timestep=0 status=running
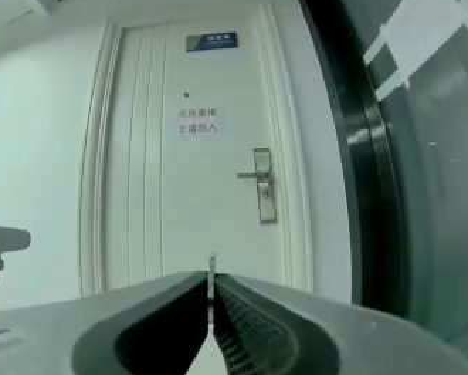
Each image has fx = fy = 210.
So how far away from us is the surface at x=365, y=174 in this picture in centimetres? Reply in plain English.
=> From the viewpoint of this photo, the surface at x=365, y=174 is 84.3cm away.
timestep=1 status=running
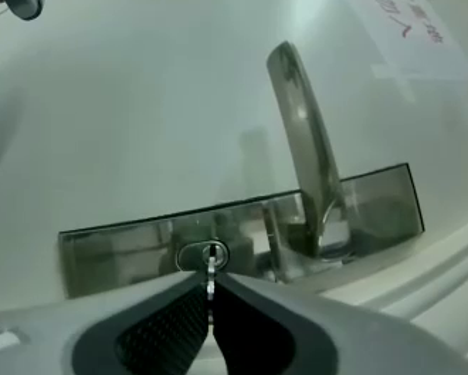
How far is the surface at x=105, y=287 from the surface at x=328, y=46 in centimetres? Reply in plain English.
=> Going straight from the surface at x=105, y=287 to the surface at x=328, y=46 covers 31.7cm.
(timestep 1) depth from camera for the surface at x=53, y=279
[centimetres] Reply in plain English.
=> Measured from the camera, the surface at x=53, y=279 is 14.8cm away.
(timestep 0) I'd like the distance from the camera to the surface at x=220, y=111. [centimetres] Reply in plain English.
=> The surface at x=220, y=111 lies at roughly 96.9cm from the camera.
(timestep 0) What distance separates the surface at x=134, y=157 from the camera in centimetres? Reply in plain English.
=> Along the camera's viewing axis, the surface at x=134, y=157 is 94.5cm out.
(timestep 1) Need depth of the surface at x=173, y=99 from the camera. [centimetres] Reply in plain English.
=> From where the picture was taken, the surface at x=173, y=99 is about 17.9cm away.
